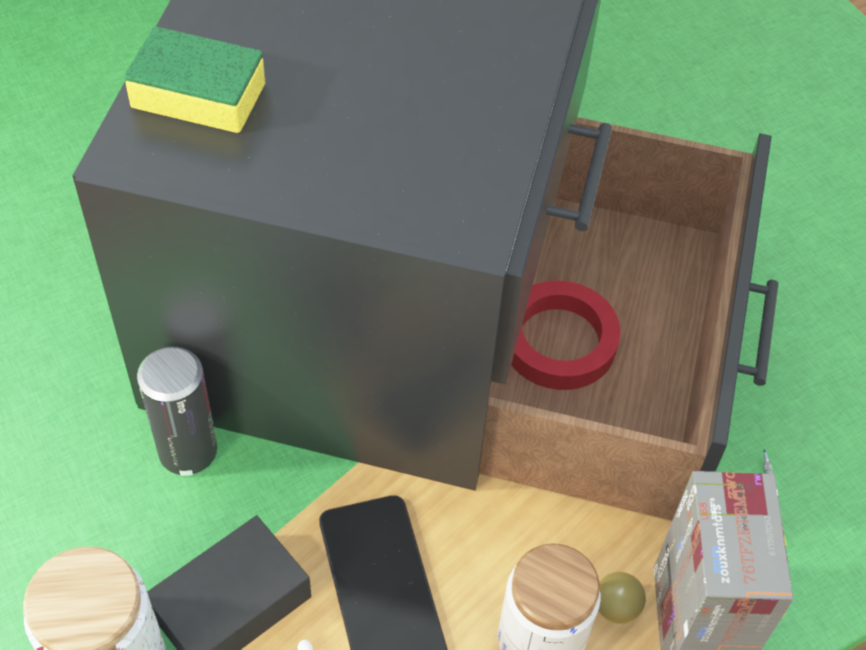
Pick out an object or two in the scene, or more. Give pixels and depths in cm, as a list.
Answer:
- jar [89,604]: 95.1 cm
- sponge [196,78]: 97.2 cm

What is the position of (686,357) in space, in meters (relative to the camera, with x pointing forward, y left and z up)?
(1.255, -0.242, -0.031)

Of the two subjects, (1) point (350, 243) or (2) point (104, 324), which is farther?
(2) point (104, 324)

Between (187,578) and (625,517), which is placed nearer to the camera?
(187,578)

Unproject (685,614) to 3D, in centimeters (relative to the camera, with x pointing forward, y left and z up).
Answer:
(100.6, -19.3, -22.1)

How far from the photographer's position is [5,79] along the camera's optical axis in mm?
1450

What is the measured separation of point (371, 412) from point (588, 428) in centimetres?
18.4

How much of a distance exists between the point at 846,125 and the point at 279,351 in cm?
74.1

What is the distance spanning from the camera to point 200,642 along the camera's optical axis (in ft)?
3.42

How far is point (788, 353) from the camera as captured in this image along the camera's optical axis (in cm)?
127.6

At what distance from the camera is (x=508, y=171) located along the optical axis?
3.203ft

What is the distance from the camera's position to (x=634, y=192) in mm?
1328

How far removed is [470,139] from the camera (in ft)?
3.26

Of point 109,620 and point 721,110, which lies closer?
point 109,620

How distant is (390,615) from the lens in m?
1.10

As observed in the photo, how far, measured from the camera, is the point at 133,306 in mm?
1073

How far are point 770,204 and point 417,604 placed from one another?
589 mm

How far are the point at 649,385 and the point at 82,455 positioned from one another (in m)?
0.53
